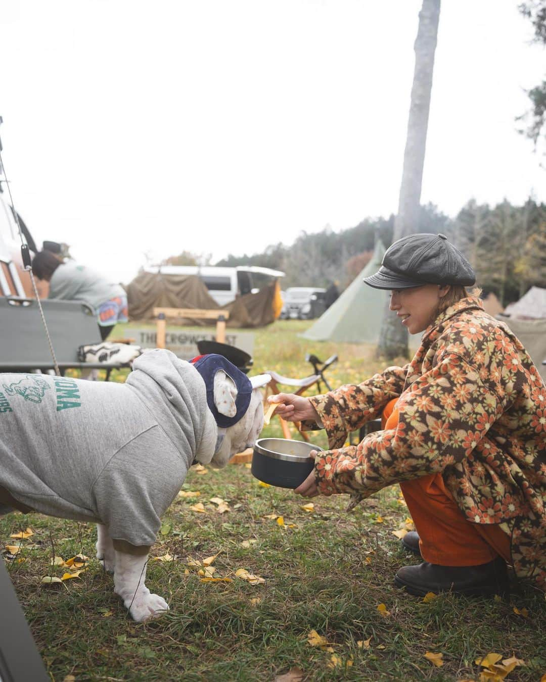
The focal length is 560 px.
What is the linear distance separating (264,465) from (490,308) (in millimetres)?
18188

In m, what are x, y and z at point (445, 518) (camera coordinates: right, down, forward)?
(0.69, 0.71, 2.23)

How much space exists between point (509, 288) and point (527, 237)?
11.1 ft

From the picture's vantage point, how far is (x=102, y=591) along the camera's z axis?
2.28m

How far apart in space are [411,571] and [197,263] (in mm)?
37334

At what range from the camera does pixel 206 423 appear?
6.81ft

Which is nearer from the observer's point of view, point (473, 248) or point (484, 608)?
point (484, 608)

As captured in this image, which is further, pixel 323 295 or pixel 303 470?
pixel 323 295

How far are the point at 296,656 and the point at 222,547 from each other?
3.12 ft

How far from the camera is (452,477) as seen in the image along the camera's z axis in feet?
7.00

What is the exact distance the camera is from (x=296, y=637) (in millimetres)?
2027

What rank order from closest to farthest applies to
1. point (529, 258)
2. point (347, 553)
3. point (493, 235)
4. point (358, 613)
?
point (358, 613), point (347, 553), point (529, 258), point (493, 235)

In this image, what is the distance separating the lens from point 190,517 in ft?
10.5

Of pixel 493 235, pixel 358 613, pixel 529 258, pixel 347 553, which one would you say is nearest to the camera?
pixel 358 613

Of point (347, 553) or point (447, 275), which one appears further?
point (347, 553)

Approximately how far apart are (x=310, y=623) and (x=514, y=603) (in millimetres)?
875

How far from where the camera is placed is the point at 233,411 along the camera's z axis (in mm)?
2162

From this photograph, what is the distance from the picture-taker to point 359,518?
3.28 metres

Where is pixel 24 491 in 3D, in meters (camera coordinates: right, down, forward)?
(-0.81, 0.49, 1.82)

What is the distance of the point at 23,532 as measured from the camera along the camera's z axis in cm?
287

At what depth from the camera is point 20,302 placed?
5102mm

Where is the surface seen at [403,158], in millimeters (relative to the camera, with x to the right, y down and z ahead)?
(2165, -3019, 9234)

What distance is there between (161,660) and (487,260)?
3170cm
